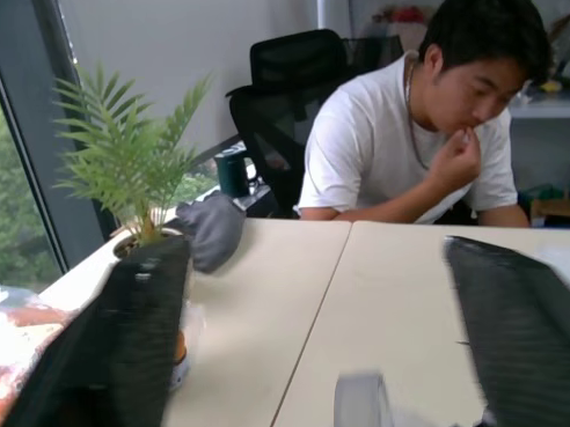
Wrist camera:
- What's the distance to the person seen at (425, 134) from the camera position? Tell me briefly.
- Looking through the camera, the person seen at (425, 134) is about 94.1 cm away.
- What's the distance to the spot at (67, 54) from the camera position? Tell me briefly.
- Looking through the camera, the spot at (67, 54) is about 90.5 cm away.
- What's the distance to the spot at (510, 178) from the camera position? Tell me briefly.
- Looking through the camera, the spot at (510, 178) is about 106.8 cm away.
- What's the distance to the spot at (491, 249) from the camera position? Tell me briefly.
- Looking through the camera, the spot at (491, 249) is about 9.4 cm away.
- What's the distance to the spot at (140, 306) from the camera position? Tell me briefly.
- Looking through the camera, the spot at (140, 306) is about 7.8 cm away.
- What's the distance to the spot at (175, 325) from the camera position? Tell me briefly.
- Looking through the camera, the spot at (175, 325) is about 9.2 cm away.
